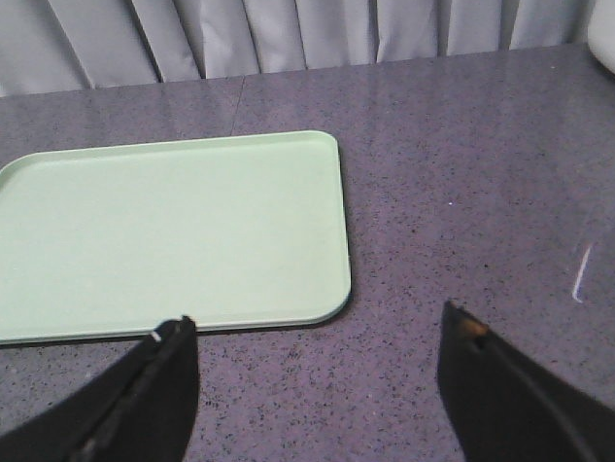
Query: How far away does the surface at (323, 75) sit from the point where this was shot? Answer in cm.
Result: approximately 67.9 cm
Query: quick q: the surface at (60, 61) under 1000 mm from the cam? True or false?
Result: true
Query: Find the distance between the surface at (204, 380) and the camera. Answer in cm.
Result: approximately 32.8 cm
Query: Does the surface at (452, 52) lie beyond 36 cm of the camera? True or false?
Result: true
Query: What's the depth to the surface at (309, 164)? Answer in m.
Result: approximately 0.505 m
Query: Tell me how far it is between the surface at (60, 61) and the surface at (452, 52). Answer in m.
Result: approximately 0.569 m
